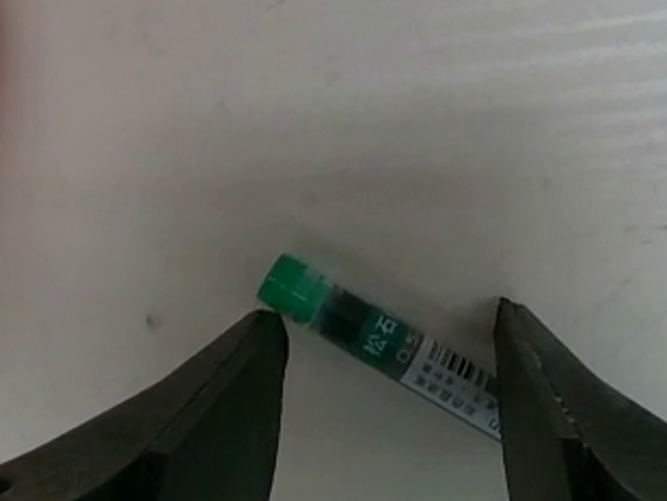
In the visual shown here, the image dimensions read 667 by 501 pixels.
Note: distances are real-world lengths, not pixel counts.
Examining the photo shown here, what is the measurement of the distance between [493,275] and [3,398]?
101mm

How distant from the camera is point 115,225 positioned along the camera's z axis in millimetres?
160

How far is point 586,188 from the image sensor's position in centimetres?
14.0

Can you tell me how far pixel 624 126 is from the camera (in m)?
0.135

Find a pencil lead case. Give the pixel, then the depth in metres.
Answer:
(374, 327), 0.153 metres

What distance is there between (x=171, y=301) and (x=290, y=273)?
0.081ft

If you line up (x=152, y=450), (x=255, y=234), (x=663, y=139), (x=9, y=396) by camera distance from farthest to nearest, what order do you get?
(x=9, y=396)
(x=255, y=234)
(x=663, y=139)
(x=152, y=450)

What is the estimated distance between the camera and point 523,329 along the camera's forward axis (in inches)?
4.90

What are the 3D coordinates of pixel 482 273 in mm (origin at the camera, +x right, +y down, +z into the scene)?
(26, 4, 148)

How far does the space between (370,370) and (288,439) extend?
2.2cm

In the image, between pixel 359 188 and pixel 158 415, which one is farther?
pixel 359 188

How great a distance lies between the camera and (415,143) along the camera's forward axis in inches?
5.66

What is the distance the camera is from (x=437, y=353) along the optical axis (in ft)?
0.504

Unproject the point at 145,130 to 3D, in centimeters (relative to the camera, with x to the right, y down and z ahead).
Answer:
(-3.3, -2.1, 15.3)

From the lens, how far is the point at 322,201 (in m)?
0.150

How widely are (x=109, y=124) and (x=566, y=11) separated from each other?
0.081 meters

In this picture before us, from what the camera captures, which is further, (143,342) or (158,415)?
(143,342)

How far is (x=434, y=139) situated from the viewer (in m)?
0.143
